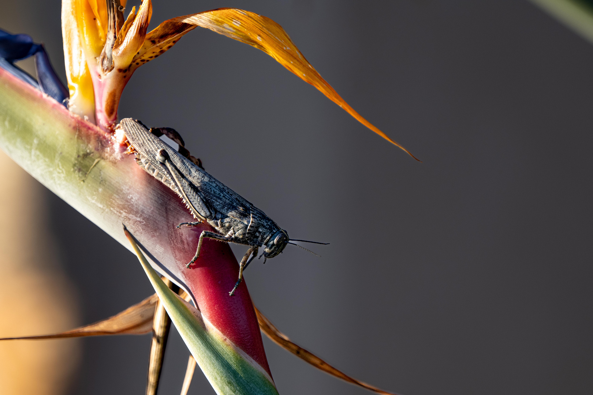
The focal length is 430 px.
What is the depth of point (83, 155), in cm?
11.9
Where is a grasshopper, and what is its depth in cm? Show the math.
Pixel: (206, 198)
Endpoints: (119, 123), (274, 256)
Span in the image = √((274 − 119)² + (256 − 123)²) = 204 px
Actual span ≈ 6.4 cm
Distance from the camera = focal length × actual span / span in the image = 430 × 6.4 / 204 = 13.5 cm
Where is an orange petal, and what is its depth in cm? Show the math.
Pixel: (272, 47)
Endpoints: (212, 10), (416, 159)
Span in the image = √((416 − 212)² + (159 − 10)²) = 253 px
Actual span ≈ 6.1 cm
Distance from the camera = focal length × actual span / span in the image = 430 × 6.1 / 253 = 10.4 cm
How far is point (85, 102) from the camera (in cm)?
12.5
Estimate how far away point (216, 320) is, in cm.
11.4
